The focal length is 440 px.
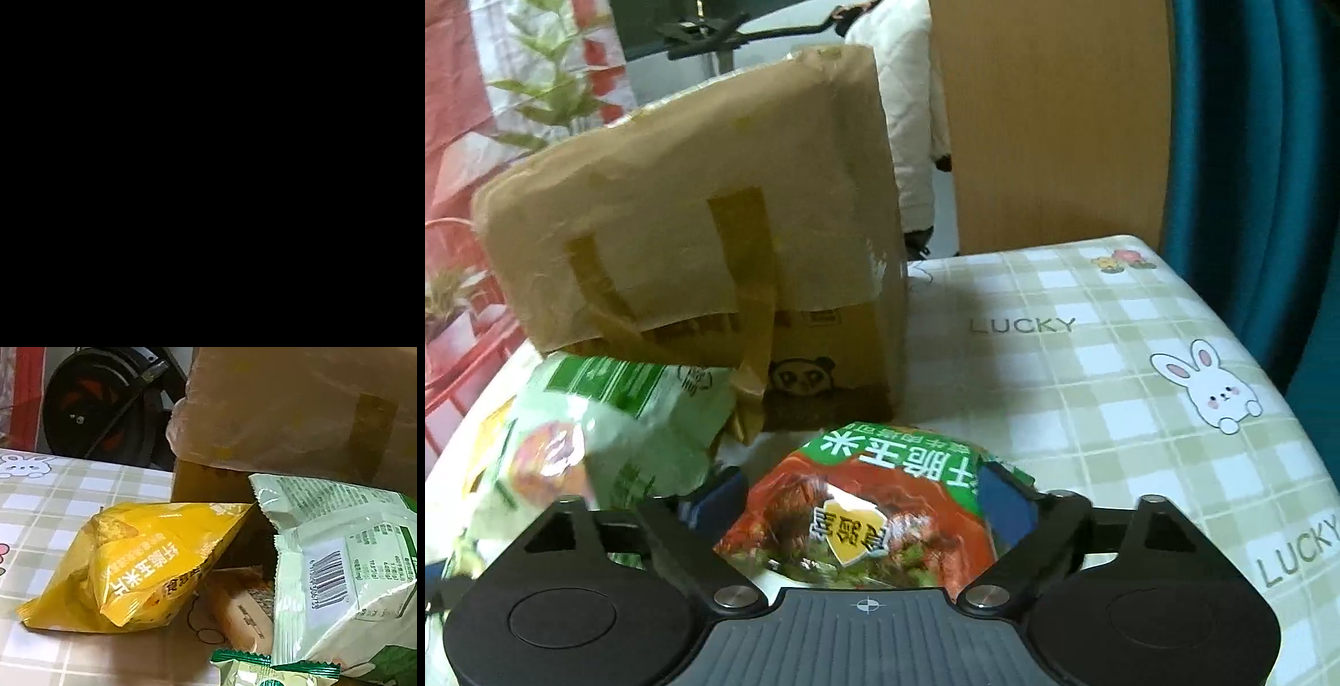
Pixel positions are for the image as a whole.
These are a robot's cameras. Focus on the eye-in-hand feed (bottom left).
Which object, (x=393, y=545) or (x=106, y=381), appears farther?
(x=106, y=381)

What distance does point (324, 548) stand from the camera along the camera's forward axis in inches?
8.67

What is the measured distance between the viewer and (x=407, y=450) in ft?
0.97

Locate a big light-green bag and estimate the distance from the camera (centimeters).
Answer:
(380, 589), 18.9 centimeters

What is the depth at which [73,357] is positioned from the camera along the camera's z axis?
134.0cm

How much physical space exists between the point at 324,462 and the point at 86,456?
1.22 m

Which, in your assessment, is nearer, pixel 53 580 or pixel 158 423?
pixel 53 580

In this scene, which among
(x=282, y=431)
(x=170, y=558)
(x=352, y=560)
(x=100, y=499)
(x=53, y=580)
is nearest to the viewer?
(x=352, y=560)

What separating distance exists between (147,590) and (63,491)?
0.28m

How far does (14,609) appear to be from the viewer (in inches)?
11.06

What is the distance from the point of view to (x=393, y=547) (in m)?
0.20

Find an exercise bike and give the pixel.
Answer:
[113,383]

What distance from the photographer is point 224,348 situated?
0.887ft

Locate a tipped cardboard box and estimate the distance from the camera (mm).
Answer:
(347, 407), 283 mm

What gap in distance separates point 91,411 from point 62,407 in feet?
0.45

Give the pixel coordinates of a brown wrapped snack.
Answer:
(241, 609)

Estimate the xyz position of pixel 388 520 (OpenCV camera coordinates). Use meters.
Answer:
(0.094, -0.001, 0.219)

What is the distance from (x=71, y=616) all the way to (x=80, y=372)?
1251 millimetres

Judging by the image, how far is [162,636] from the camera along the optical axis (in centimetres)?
28.6

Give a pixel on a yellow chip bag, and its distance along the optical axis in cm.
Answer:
[139, 574], 22.2 cm

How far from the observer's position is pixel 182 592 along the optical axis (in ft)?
0.77

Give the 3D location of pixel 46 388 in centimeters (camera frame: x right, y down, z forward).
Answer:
(-58.9, -48.5, 149.6)
